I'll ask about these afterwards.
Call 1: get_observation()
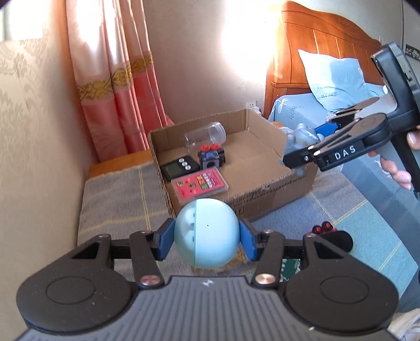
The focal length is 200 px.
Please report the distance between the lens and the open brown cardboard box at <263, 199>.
0.27 m
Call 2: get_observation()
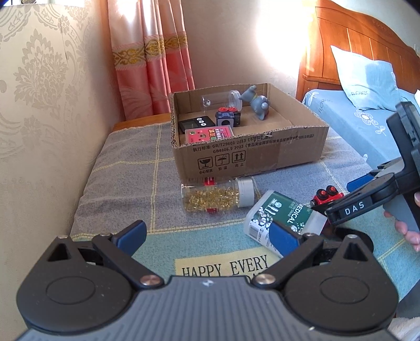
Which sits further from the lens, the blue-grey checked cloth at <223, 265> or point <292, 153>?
point <292, 153>
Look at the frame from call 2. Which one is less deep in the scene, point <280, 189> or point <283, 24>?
point <280, 189>
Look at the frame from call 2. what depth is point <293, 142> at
0.27 m
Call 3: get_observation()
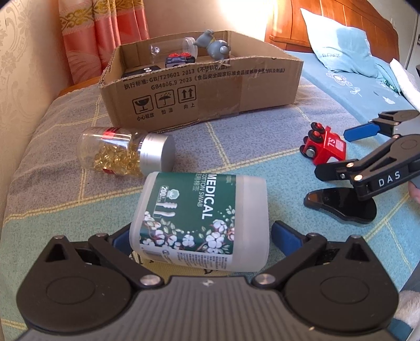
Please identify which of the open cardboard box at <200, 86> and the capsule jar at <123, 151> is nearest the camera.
the capsule jar
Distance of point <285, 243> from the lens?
0.11 m
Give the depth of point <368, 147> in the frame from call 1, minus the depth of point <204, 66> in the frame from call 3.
-0.05 m
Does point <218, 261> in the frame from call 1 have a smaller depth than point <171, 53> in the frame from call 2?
yes
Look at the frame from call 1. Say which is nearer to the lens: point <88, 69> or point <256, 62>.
point <88, 69>
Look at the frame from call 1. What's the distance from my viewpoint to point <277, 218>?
0.31 m
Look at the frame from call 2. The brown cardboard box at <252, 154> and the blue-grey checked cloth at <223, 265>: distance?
0.16 m
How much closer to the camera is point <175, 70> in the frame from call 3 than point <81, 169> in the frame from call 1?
0.24 m
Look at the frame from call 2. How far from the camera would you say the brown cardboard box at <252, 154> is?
0.28 m
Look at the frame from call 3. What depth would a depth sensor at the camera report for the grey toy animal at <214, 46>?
0.30 m
